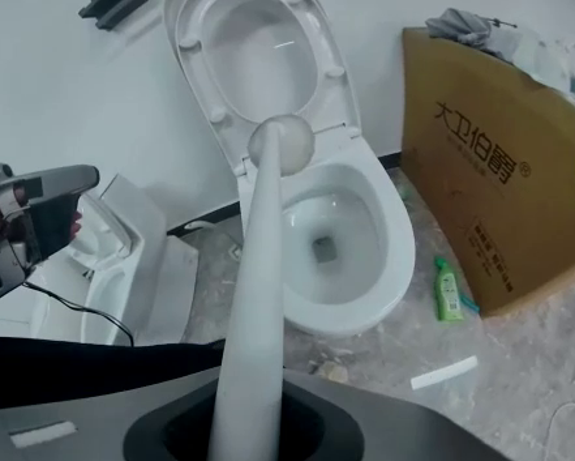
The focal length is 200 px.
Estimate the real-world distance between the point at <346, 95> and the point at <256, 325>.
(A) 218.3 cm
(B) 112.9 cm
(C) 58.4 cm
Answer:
C
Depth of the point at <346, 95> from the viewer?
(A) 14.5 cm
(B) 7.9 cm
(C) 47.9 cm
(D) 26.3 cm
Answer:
C
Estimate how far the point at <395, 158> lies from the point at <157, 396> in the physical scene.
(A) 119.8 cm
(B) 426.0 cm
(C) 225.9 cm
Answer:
A
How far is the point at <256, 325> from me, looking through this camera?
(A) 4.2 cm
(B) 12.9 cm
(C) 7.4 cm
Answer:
C
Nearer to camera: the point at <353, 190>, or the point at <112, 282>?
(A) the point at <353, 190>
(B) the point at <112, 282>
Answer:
A
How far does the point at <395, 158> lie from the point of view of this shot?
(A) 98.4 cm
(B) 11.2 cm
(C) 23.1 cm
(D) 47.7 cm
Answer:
A
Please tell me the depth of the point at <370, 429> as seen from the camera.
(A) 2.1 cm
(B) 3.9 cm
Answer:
B
